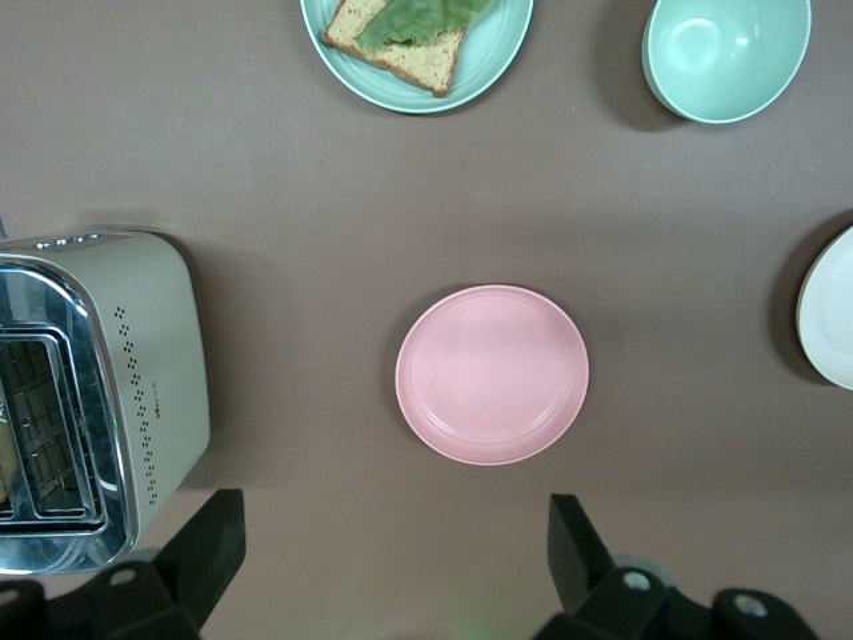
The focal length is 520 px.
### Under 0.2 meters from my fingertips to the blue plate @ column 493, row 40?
no

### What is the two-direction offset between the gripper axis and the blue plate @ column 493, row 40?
0.066 meters to the right, then 0.288 meters up

